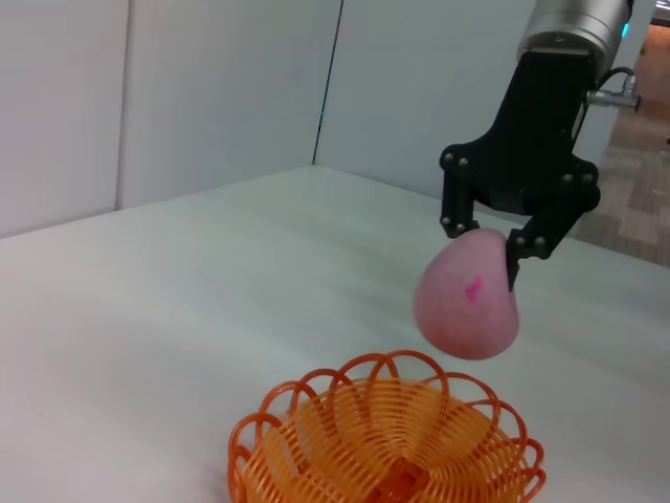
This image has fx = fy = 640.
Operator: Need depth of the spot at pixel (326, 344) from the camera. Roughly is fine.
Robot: 0.43 m.
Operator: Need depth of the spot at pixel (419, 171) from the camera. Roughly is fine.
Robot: 0.84 m.
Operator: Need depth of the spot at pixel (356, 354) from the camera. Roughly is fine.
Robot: 0.43 m.
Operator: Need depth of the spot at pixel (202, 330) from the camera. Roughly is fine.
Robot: 0.42 m.
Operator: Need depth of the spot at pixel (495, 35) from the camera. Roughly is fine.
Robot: 0.76 m.
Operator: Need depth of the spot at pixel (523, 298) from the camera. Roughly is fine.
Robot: 0.58 m.
